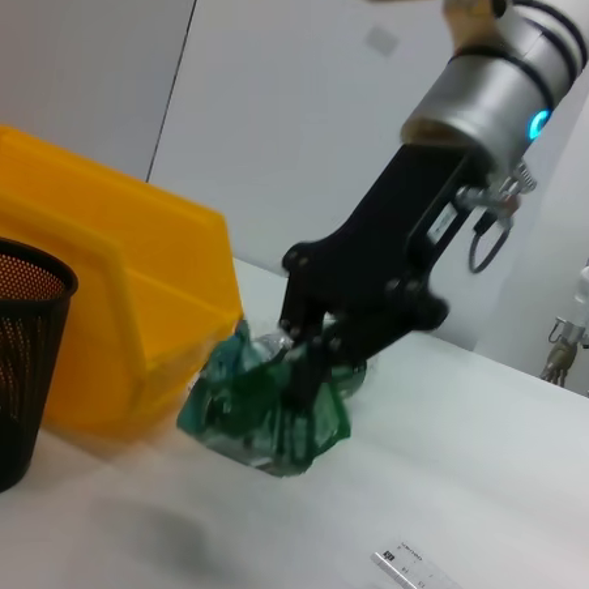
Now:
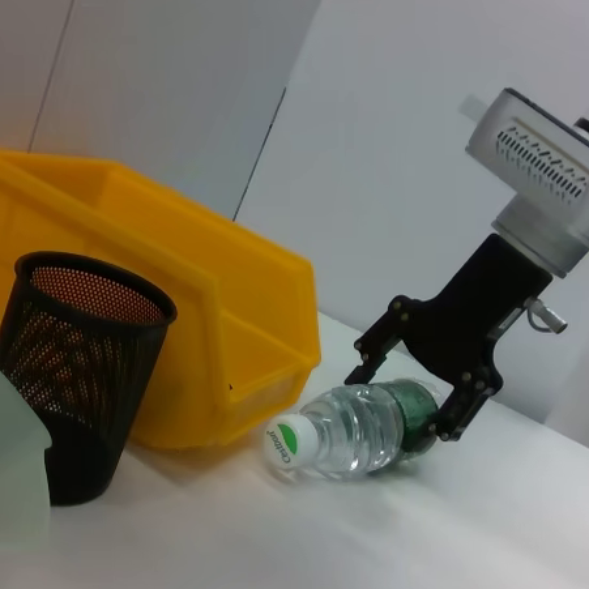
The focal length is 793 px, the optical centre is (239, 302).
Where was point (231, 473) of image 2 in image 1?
[159, 440]
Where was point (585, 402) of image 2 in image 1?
[516, 322]
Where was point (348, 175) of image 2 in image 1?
[259, 120]
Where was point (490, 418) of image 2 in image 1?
[420, 351]
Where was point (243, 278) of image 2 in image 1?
[154, 238]
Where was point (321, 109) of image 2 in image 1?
[226, 52]
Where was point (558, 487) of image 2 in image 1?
[489, 413]
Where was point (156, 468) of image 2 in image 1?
[78, 445]
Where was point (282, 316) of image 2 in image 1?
[199, 274]
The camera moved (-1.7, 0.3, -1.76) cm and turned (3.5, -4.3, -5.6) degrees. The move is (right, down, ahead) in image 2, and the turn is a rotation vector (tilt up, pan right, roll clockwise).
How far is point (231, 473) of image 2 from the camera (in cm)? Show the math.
Match in image 1: (159, 440)
Lens distortion: small
With the camera's turn undone = (159, 440) rotated by (-3.5, 4.3, 5.6) degrees = (203, 484)
Disparity in x = 203 - 231 = -28 px
Pixels from centre = 203 - 239 = -36 px
Depth = (focal length × move right - pixels from centre × move ahead) / disparity = (793 × (-1.7) - (-36) × (-1.76)) / (-28) = (-1348.1 - 63.36) / (-28) = -1411.46 / (-28) = 50.4 cm
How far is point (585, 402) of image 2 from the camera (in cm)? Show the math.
Match in image 1: (516, 322)
Lens distortion: small
With the camera's turn undone = (516, 322) rotated by (-3.5, 4.3, 5.6) degrees = (580, 403)
Disparity in x = 580 - 585 = -5 px, too small to triangulate
Estimated depth ≈ 246.2 cm
